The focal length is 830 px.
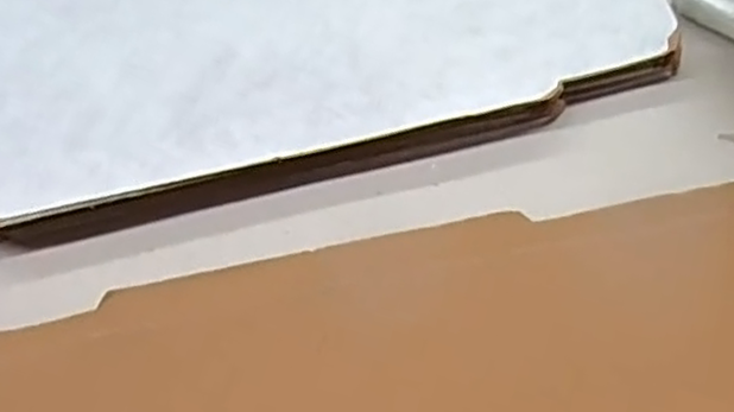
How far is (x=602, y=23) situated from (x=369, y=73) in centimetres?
12.6

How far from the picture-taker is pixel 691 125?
16.33 inches

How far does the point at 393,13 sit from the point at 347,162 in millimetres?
88

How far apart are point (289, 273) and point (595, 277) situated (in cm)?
14.3

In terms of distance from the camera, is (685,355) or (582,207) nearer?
(685,355)

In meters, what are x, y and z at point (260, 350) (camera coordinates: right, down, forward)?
(-0.046, 0.064, 0.374)

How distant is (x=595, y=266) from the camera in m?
0.377

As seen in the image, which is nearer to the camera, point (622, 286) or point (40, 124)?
point (622, 286)

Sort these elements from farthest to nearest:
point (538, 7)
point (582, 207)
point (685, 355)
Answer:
point (538, 7)
point (582, 207)
point (685, 355)

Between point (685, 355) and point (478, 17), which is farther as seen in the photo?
point (478, 17)

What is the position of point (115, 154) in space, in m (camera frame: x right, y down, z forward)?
(-0.124, -0.026, 0.423)

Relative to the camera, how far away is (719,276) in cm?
36.2

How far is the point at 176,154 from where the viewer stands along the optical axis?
41.9 centimetres

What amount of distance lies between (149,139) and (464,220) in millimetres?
163

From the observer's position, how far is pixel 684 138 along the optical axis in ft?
1.355

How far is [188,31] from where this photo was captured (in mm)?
450

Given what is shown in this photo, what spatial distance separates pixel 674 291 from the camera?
36.2 centimetres

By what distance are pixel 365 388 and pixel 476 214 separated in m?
0.101

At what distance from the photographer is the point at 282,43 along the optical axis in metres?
0.442

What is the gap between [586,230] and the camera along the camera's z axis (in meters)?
0.388

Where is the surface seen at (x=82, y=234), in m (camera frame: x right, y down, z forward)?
(-0.136, 0.014, 0.411)

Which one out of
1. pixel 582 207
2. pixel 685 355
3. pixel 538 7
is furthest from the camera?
pixel 538 7

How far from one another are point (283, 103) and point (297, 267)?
86mm
